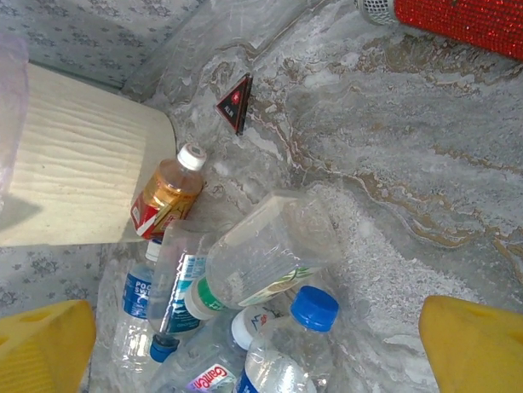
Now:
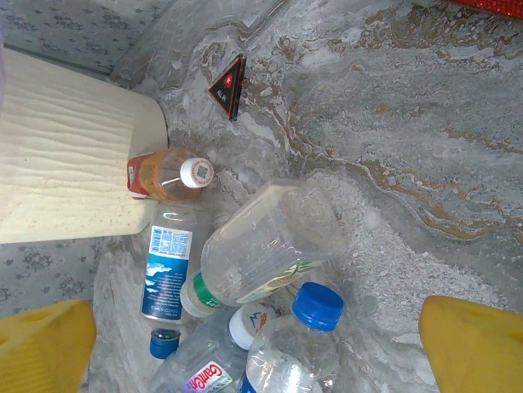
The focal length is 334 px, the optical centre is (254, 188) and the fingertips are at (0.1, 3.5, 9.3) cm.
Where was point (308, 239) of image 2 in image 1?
[307, 247]
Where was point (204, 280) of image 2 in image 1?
[208, 283]
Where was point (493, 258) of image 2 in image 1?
[474, 264]
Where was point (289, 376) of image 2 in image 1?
[285, 372]
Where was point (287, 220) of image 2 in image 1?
[288, 229]
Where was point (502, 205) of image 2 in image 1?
[482, 216]
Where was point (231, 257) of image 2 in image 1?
[234, 263]
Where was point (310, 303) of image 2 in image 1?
[307, 304]
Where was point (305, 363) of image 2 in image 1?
[300, 363]
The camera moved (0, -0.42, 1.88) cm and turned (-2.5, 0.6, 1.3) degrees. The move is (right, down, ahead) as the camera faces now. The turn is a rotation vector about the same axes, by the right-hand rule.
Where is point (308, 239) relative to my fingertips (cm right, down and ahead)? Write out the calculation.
Match in image 1: (307, 247)
Lens distortion: small
Without the rotation = (307, 247) rotated by (2.5, -0.6, -1.3) degrees = (304, 231)
Shift in y = 231 - 239 = -8 px, too small to triangulate
Depth ~ 20.8 cm
Right of the camera = (x - centre x) * depth / focal length = (308 - 254) * 20.8 / 334 = 3.4 cm
Down from the camera = (y - centre y) * depth / focal length = (239 - 188) * 20.8 / 334 = 3.2 cm
From the fingertips = (right, down, depth) - fingertips = (3.4, 3.2, 20.8) - (0.1, 3.5, 9.3) = (3.3, -0.3, 11.5) cm
If I closed now, would that point be between the fingertips? no
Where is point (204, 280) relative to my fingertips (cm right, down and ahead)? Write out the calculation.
Match in image 1: (208, 283)
Lens distortion: small
Without the rotation = (208, 283) rotated by (2.5, -0.6, -1.3) degrees = (207, 269)
Shift in y = 269 - 280 = -11 px
Pixels from centre = 269 - 188 = 81 px
Depth = (focal length * move down - pixels from centre * move ahead) / shift = (334 * (-0.42) - 81 * 1.88) / (-11) = (-140.28 - 152.28) / (-11) = -292.56 / (-11) = 26.6 cm
Right of the camera = (x - centre x) * depth / focal length = (204 - 254) * 26.6 / 334 = -4.0 cm
Down from the camera = (y - centre y) * depth / focal length = (280 - 188) * 26.6 / 334 = 7.3 cm
From the fingertips = (right, down, depth) - fingertips = (-4.0, 7.3, 26.6) - (0.1, 3.5, 9.3) = (-4.1, 3.8, 17.3) cm
If I closed now, would that point be between the fingertips? no
